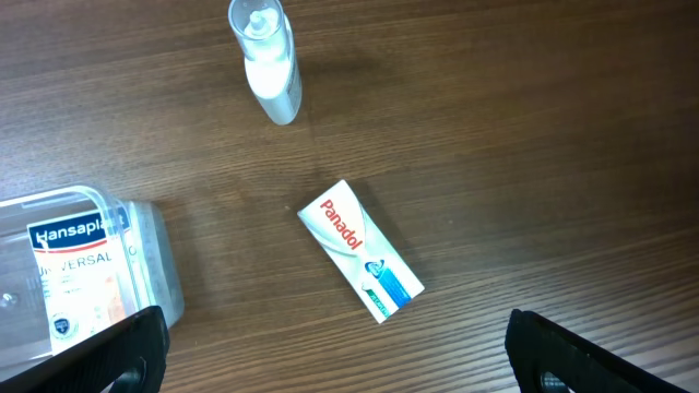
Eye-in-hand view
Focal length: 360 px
Distance from the claw tips to the container at x=89, y=271 is estimated at 26.4 centimeters.
